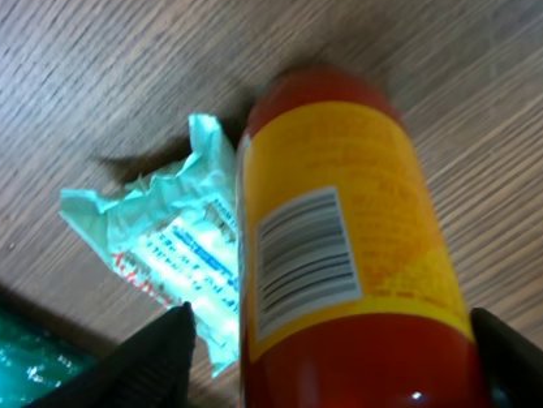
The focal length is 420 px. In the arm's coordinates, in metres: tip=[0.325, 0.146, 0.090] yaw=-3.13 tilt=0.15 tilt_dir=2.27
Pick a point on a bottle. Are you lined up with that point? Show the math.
Bottle: pixel (357, 340)
Spot straight below the gripper: (307, 128)
Offset right in the picture ≈ 0.004 m
Offset up in the picture ≈ 0.017 m, ignoring height (the point only appears below the landing spot because of the viewpoint)
Picture right, in the arm's axes = (cos(yaw), sin(yaw)) = (cos(-3.13), sin(-3.13)) = (-1.000, -0.012)
Picture up, in the arm's axes = (-sin(yaw), cos(yaw)) = (0.012, -1.000)
Move = offset right × picture right + offset up × picture up = 0.004 × (-1.000, -0.012) + 0.017 × (0.012, -1.000) = (-0.004, -0.017) m
New position = tip + move = (0.325, 0.146) + (-0.004, -0.017) = (0.321, 0.129) m
Distance to move = √((-0.004)² + (-0.017)²) = 0.017 m
Lined up (within 0.02 m)? 0.017 < 0.02, so yes
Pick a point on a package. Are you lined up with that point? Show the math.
Package: pixel (158, 230)
Spot straight below the gripper: (307, 128)
Offset right in the picture ≈ -0.058 m
Offset up in the picture ≈ -0.021 m
Picture right, in the arm's axes = (cos(yaw), sin(yaw)) = (cos(-3.13), sin(-3.13)) = (-1.000, -0.012)
Picture up, in the arm's axes = (-sin(yaw), cos(yaw)) = (0.012, -1.000)
Move = offset right × picture right + offset up × picture up = -0.058 × (-1.000, -0.012) + (-0.021) × (0.012, -1.000) = (0.058, 0.022) m
New position = tip + move = (0.325, 0.146) + (0.058, 0.022) = (0.383, 0.168) m
Distance to move = √(0.058² + 0.022²) = 0.062 m
Lined up (within 0.02 m)? 0.062 ≥ 0.02, so no
